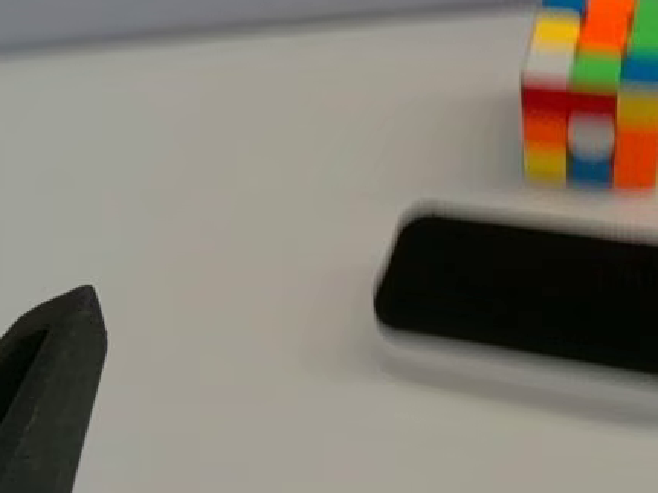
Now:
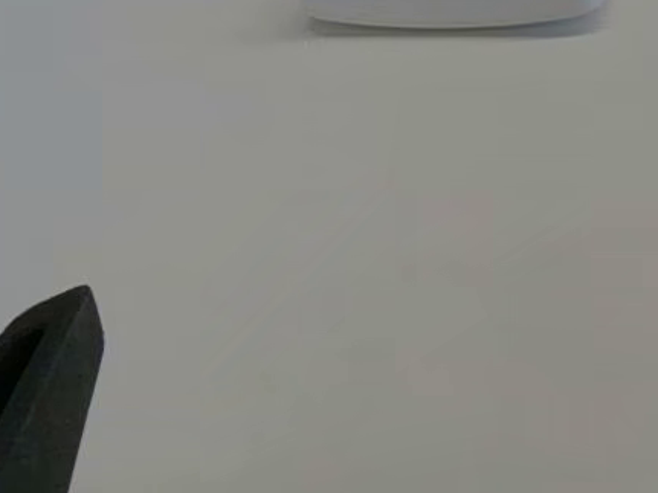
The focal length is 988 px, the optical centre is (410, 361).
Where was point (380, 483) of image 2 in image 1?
out of view
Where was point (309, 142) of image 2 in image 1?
out of view
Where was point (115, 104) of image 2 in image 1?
[173, 474]
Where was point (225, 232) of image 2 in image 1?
out of view
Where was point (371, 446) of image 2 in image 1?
out of view
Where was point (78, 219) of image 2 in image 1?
out of view
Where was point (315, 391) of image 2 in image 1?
out of view
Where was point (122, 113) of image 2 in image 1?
out of view
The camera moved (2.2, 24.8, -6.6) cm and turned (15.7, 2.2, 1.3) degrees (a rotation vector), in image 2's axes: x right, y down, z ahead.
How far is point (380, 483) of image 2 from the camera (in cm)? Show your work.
Same point in image 1: out of view, so can't triangulate
Depth ≈ 23.4 cm
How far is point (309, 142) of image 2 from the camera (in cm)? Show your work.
Same point in image 1: out of view, so can't triangulate
Depth ≈ 36.2 cm
